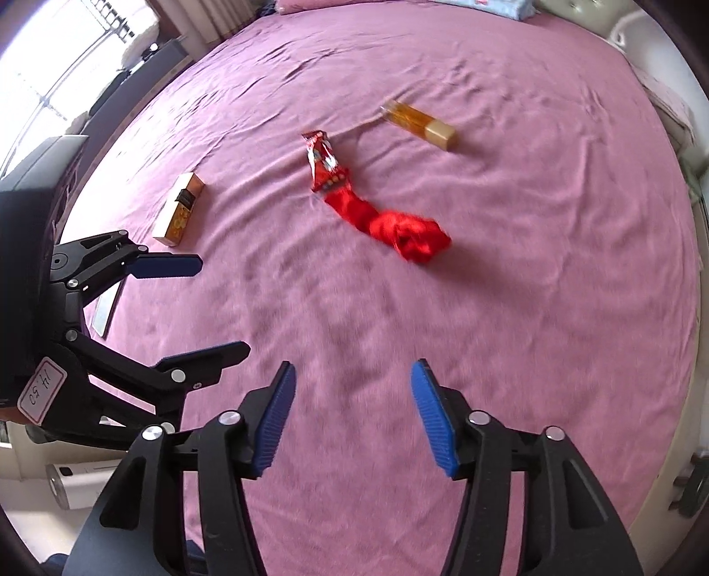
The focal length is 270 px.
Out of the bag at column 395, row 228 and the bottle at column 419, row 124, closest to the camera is the bag.
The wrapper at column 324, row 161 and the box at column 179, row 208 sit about 24.6 centimetres from each other.
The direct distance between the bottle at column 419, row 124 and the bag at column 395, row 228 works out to 18.7 centimetres.
